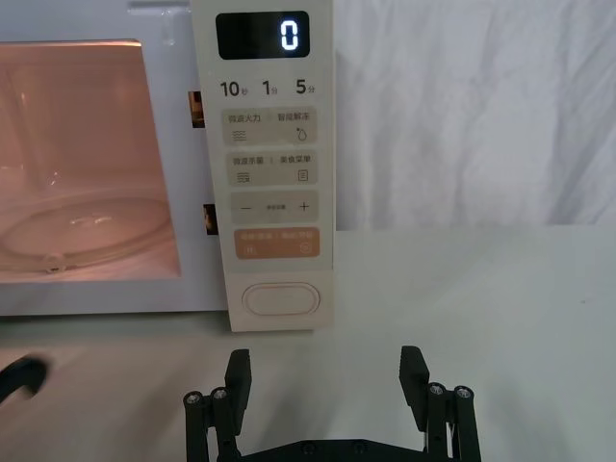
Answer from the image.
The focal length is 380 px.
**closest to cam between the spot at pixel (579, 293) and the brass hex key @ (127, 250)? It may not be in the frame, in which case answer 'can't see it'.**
can't see it

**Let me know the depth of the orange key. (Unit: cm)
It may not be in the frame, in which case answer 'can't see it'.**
Around 26.1 centimeters.

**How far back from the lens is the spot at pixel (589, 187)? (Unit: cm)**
Around 55.3 centimeters.

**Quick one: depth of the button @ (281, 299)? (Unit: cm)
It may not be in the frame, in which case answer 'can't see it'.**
Around 27.9 centimeters.

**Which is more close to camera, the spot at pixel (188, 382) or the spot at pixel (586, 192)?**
The spot at pixel (188, 382).

